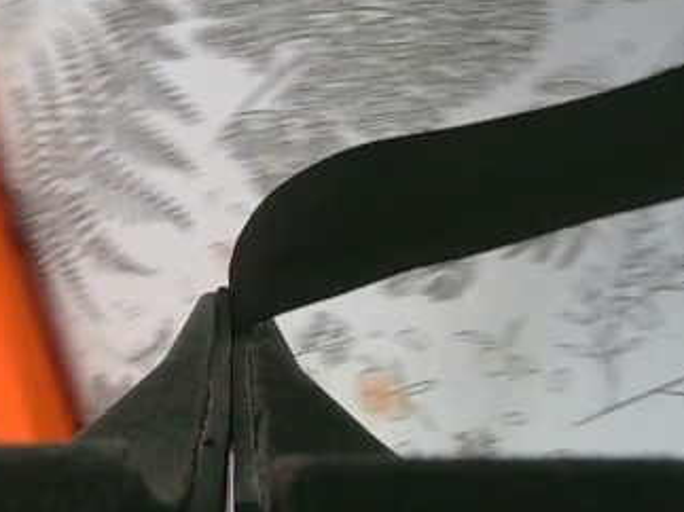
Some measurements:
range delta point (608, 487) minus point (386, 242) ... -13.2 cm
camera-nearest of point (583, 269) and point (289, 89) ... point (583, 269)
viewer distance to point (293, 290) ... 15.5 cm
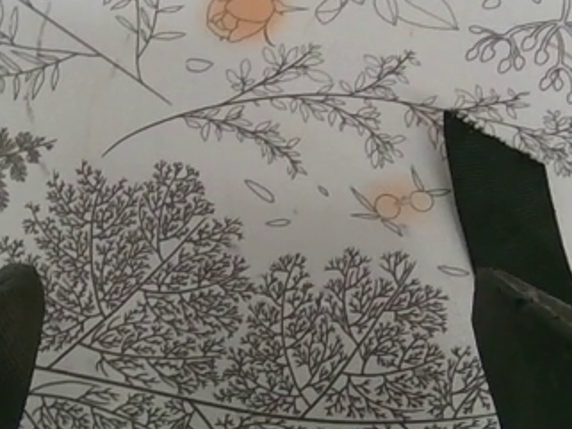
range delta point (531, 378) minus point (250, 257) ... -5.9 cm
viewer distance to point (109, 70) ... 18.6 cm
